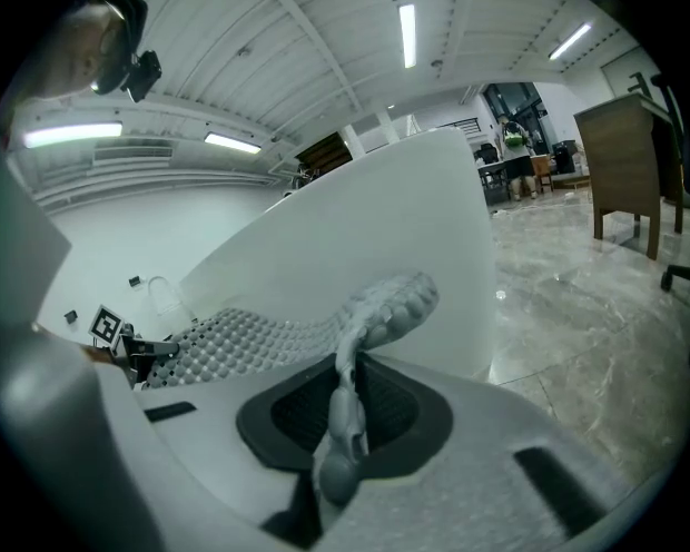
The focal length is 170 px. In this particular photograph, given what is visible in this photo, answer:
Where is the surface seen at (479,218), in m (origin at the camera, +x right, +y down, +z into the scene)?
(0.243, -0.103, 0.244)

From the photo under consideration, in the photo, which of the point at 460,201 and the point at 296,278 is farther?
the point at 296,278

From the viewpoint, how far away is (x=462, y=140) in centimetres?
20.1

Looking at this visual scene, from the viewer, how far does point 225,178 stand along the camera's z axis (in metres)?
2.896

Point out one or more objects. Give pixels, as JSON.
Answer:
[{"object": "mat", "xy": [350, 370]}]

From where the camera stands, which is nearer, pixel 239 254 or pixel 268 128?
pixel 239 254

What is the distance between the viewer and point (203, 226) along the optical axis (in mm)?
2678

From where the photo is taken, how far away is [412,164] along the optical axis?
0.795 ft

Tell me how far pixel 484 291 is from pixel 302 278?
42.2 cm

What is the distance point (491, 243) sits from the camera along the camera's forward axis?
25.9 cm

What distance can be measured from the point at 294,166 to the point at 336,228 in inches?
204.23

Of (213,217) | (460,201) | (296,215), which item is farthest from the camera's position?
(213,217)

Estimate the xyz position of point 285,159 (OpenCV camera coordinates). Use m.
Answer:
(-1.494, -2.882, 3.526)

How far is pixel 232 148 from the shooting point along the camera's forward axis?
2.446 metres

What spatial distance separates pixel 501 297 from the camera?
0.539 meters

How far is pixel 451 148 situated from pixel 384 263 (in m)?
0.245

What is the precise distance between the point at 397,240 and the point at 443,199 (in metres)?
0.111

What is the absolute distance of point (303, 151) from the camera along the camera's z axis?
3.721 metres
